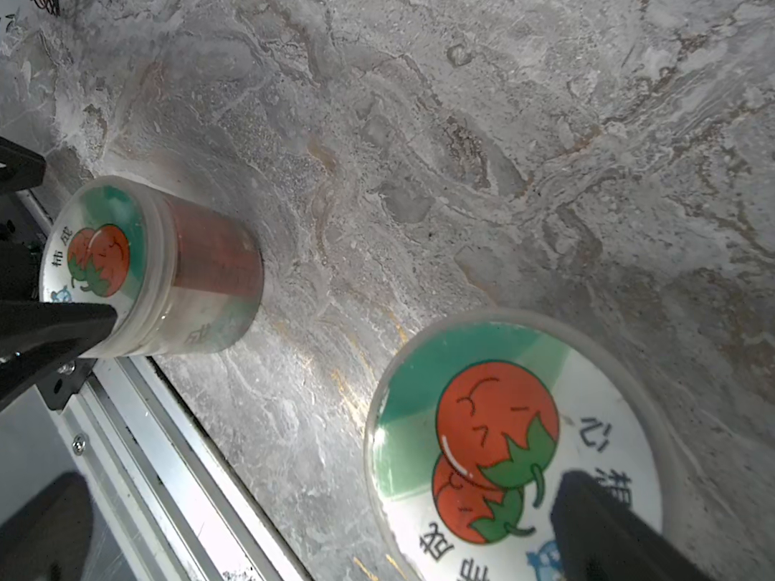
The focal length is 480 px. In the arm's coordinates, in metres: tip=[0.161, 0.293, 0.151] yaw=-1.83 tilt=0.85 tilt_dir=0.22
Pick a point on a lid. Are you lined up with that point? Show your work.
Lid: at (500, 408)
Where the gripper would land, going straight down: (420, 457)
Error right in the image ≈ 0.024 m
Error up in the image ≈ 0.015 m
Image right, in the arm's axes = (cos(yaw), sin(yaw)) = (cos(-1.83), sin(-1.83)) = (-0.256, -0.967)
Image up, in the arm's axes = (-sin(yaw), cos(yaw)) = (0.967, -0.256)
Move = error right · image right + error up · image up = 0.024 · (-0.256, -0.967) + 0.015 · (0.967, -0.256) = (0.008, -0.027) m
New position = tip + move = (0.161, 0.293) + (0.008, -0.027) = (0.169, 0.266) m
Distance to move = √(0.008² + (-0.027)²) = 0.028 m
Lined up (within 0.02 m)? 0.028 ≥ 0.02, so no
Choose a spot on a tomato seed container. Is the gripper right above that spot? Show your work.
Tomato seed container: at (146, 253)
Where the gripper would land, going straight down: (420, 457)
Error right in the image ≈ -0.121 m
Error up in the image ≈ 0.070 m
Image right, in the arm's axes = (cos(yaw), sin(yaw)) = (cos(-1.83), sin(-1.83)) = (-0.256, -0.967)
Image up, in the arm's axes = (-sin(yaw), cos(yaw)) = (0.967, -0.256)
Move = error right · image right + error up · image up = -0.121 · (-0.256, -0.967) + 0.070 · (0.967, -0.256) = (0.099, 0.099) m
New position = tip + move = (0.161, 0.293) + (0.099, 0.099) = (0.260, 0.392) m
Distance to move = √(0.099² + 0.099²) = 0.140 m
Lined up (within 0.02 m)? 0.140 ≥ 0.02, so no
